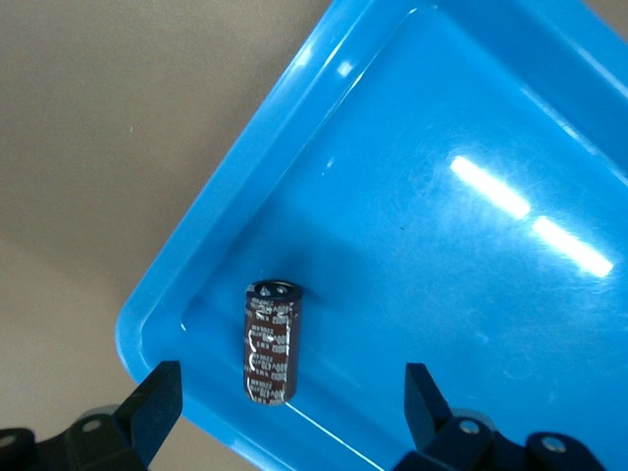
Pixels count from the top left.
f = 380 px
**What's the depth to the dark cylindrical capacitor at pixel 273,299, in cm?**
About 18.7cm.

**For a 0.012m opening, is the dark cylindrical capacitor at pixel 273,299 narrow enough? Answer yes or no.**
No.

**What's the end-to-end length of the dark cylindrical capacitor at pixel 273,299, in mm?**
About 65mm.

